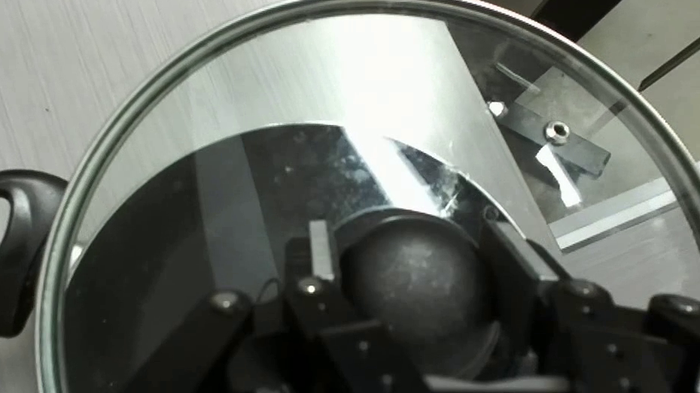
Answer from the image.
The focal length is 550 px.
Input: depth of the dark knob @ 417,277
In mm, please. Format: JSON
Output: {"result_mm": 160}
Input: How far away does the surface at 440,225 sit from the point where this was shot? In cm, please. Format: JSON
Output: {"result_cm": 17.2}
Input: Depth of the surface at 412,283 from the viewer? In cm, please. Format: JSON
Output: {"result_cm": 15.9}
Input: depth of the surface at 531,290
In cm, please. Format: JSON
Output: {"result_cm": 13.7}
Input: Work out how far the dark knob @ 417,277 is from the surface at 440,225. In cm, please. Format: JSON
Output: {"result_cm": 2.1}
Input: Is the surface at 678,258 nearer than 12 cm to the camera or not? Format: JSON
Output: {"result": false}
